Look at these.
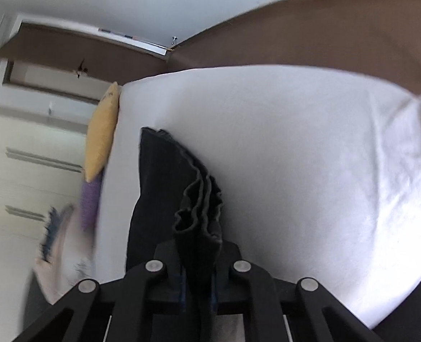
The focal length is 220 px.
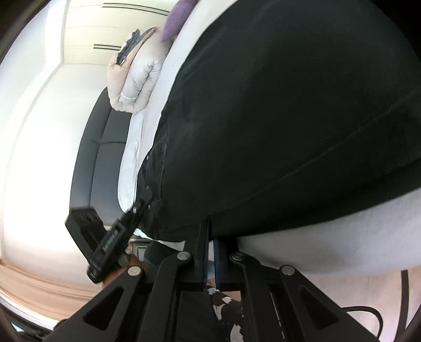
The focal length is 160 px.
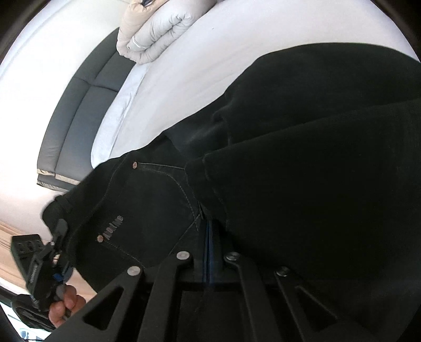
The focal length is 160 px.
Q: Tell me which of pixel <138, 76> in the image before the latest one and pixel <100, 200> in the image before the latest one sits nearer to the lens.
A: Pixel <138, 76> in the image before the latest one
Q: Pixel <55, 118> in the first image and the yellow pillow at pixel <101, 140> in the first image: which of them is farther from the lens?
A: Pixel <55, 118> in the first image
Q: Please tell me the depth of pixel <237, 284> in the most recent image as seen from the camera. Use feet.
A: 0.2 ft
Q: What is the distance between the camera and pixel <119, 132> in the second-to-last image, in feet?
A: 4.6 ft
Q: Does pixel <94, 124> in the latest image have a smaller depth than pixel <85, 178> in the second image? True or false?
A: True
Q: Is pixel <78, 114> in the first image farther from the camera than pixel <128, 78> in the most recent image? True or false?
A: True
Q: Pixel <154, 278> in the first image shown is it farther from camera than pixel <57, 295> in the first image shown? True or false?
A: False
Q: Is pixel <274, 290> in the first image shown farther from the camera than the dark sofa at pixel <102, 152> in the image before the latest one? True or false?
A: False
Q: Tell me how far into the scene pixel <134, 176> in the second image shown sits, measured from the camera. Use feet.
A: 3.5 ft
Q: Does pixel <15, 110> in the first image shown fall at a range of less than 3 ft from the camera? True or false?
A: False
